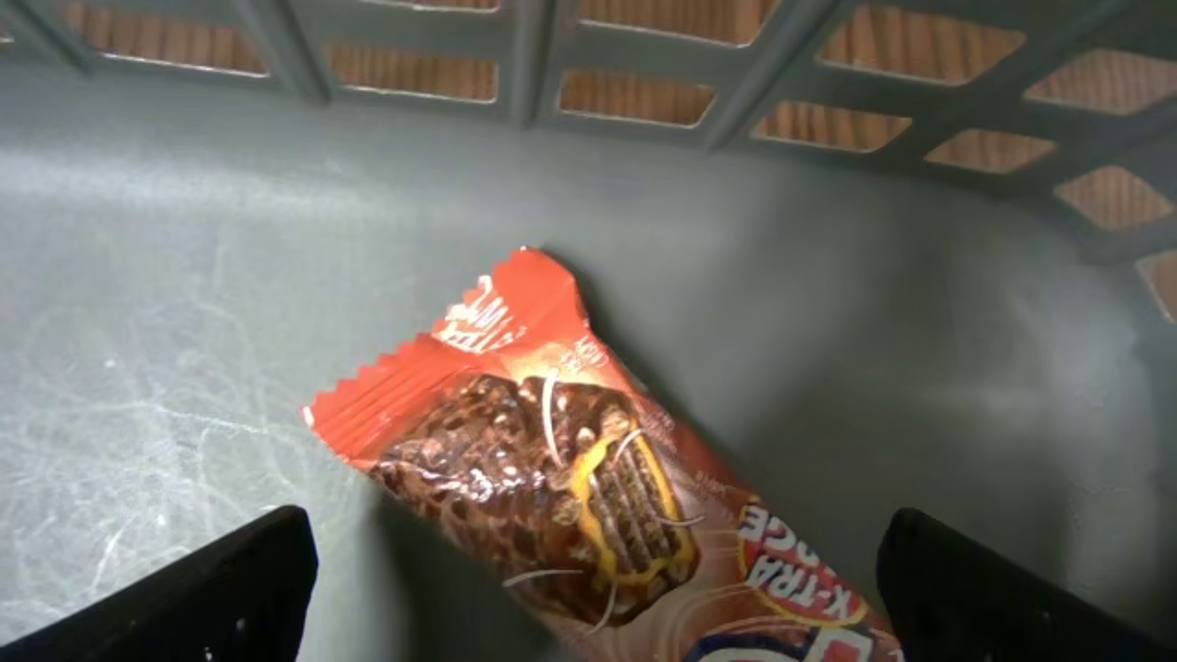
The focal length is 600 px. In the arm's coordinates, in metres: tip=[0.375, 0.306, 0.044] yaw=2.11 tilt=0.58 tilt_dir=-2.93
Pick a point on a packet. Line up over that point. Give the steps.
Packet: pixel (497, 422)
Where the gripper would land: (583, 537)
Offset right in the image ~ -0.015 m
Offset up in the image ~ 0.018 m
Image right, in the arm's axes = (cos(yaw), sin(yaw)) = (cos(2.11), sin(2.11)) = (-0.513, 0.858)
Image up, in the arm's axes = (-sin(yaw), cos(yaw)) = (-0.858, -0.513)
Move = offset right * image right + offset up * image up = -0.015 * (-0.513, 0.858) + 0.018 * (-0.858, -0.513) = (-0.008, -0.022) m
New position = tip + move = (0.375, 0.306) + (-0.008, -0.022) = (0.367, 0.284) m
Length of the move = sqrt((-0.008)**2 + (-0.022)**2) = 0.023 m
Lined up before the move (within 0.02 m)? 0.023 >= 0.02, so no
